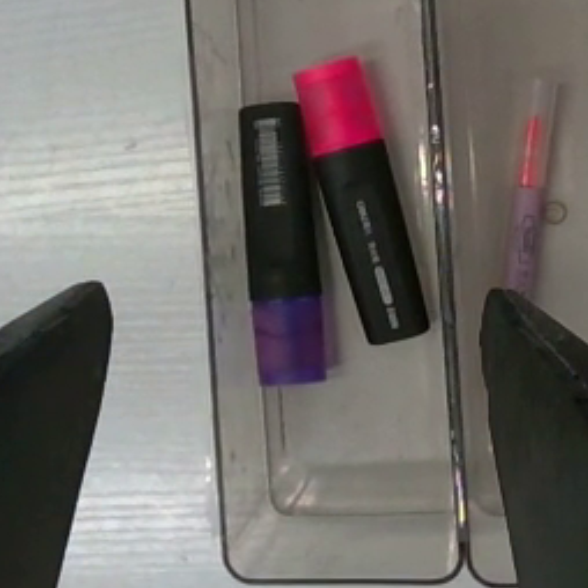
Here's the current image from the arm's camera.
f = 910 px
depth reading for the pink highlighter located at (533, 128) (meters): 0.336
the purple highlighter located at (283, 262)_width (meters): 0.026
the purple highlighter located at (283, 262) range from camera (meters): 0.337
